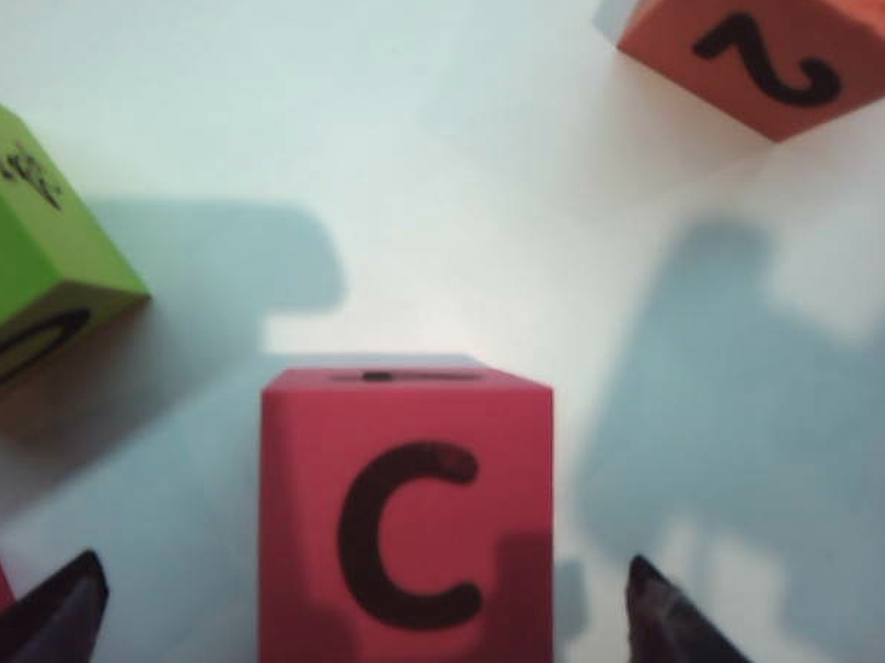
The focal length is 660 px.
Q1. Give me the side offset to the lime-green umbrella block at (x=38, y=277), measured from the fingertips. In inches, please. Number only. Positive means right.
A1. -2.1

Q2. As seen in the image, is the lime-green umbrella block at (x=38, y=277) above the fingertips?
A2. yes

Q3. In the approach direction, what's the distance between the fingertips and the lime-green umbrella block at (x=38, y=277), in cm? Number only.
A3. 3.1

